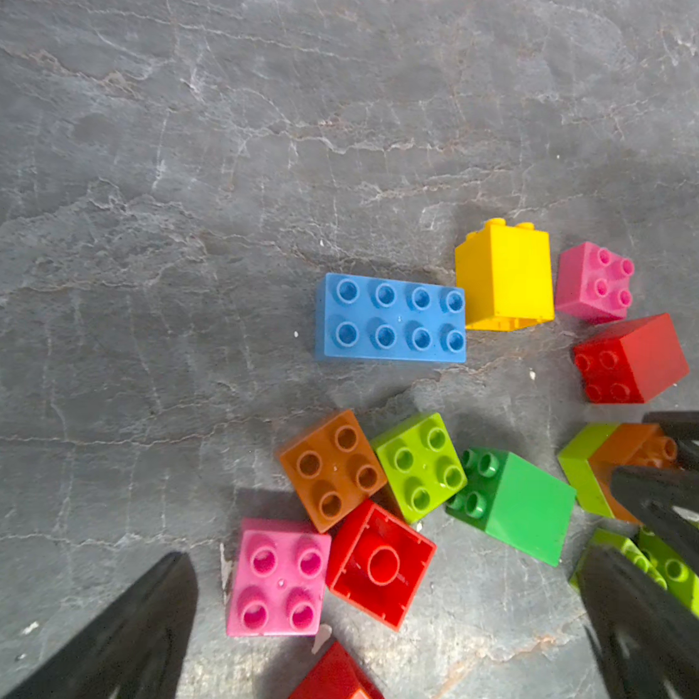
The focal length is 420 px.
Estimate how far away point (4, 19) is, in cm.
15.5
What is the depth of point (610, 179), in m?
0.260
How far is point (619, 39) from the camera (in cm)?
28.0
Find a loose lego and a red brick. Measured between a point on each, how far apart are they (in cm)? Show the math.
Loose lego: at (421, 465), depth ~ 17.1 cm
Red brick: at (381, 565), depth ~ 16.1 cm
Offset in the image plane ~ 3.6 cm
Depth offset = 17.1 - 16.1 = 1.0 cm
Straight-line distance = sqrt(offset in the image plane**2 + depth offset**2) = sqrt(3.6**2 + 1.0**2) = 3.7 cm
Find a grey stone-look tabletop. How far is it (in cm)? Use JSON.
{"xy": [80, 219], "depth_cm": 15.6}
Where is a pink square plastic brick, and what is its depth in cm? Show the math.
Location: (278, 577)
Opposite edges: (234, 575), (325, 588)
Apparent span = sqrt((325 - 234)**2 + (588 - 575)**2) = 92 px
Real span ~ 3.2 cm
Distance from the camera = focal length * real span / apparent span = 420 * 3.2 / 92 = 14.6 cm
